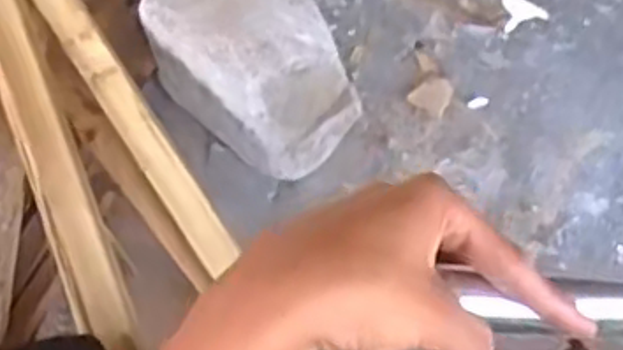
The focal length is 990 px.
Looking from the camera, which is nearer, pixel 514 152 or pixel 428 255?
pixel 428 255

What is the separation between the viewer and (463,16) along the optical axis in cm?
77.1

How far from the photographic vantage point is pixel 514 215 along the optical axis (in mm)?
681

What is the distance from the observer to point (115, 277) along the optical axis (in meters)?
0.594

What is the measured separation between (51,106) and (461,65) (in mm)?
310

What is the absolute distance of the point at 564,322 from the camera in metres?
0.452

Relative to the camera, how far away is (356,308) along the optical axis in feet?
1.275

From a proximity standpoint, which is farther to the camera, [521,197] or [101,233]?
[521,197]

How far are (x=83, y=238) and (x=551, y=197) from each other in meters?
0.320

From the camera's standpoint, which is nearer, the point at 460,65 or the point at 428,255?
the point at 428,255

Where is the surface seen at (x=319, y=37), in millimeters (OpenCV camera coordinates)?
(5, -86, 622)

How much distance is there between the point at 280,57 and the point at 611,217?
0.260 meters

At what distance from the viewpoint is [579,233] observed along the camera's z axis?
67.8cm

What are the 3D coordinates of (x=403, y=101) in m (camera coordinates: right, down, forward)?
(0.068, -0.054, 0.729)

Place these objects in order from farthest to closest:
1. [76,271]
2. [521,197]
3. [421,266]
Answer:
1. [521,197]
2. [76,271]
3. [421,266]

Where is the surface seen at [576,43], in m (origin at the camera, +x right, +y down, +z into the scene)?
(0.201, -0.100, 0.755)

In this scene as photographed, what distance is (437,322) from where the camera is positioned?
41.3cm

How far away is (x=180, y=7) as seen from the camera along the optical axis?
2.034ft

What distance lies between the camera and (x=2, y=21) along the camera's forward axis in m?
0.609

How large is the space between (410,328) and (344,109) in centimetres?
28.7

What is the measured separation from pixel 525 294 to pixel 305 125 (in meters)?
0.245

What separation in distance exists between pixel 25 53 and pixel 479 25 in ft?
1.141

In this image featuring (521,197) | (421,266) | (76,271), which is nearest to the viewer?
(421,266)
